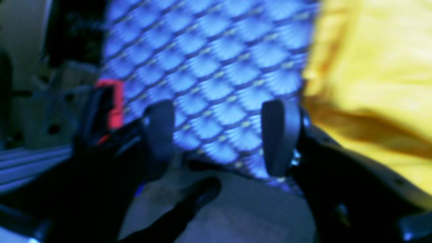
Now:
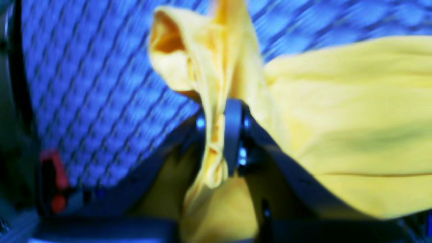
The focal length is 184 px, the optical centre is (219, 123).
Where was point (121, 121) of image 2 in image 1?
[232, 66]
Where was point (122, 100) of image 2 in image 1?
[245, 37]
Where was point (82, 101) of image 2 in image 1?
[183, 29]
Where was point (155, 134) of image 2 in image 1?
[279, 94]
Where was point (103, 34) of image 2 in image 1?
out of view
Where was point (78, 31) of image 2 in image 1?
out of view
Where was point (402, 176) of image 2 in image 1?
out of view
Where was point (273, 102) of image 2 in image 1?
out of view
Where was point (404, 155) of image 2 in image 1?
out of view
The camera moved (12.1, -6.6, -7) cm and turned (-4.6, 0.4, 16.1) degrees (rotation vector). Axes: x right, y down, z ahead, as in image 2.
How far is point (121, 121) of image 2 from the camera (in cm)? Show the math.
Match in image 1: (232, 66)
Lens distortion: small
Without the rotation = (232, 66) rotated by (4.6, -0.4, -16.1) degrees = (212, 48)
Parallax in x = 212 − 121 = 91 px
Pixels from centre = 212 − 219 = -7 px
Depth = (focal length × move right − pixels from centre × move ahead) ÷ parallax = (184 × 12.1 − (-7) × (-7)) ÷ 91 = (2226.4 − 49) ÷ 91 = 2177.4 ÷ 91 = 23.9 cm
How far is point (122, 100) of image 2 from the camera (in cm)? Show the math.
Match in image 1: (245, 37)
Lens distortion: small
Without the rotation = (245, 37) rotated by (4.6, -0.4, -16.1) degrees = (217, 15)
Parallax in x = 217 − 122 = 95 px
Pixels from centre = 217 − 219 = -2 px
Depth = (focal length × move right − pixels from centre × move ahead) ÷ parallax = (184 × 12.1 − (-2) × (-7)) ÷ 95 = (2226.4 − 14) ÷ 95 = 2212.4 ÷ 95 = 23.3 cm
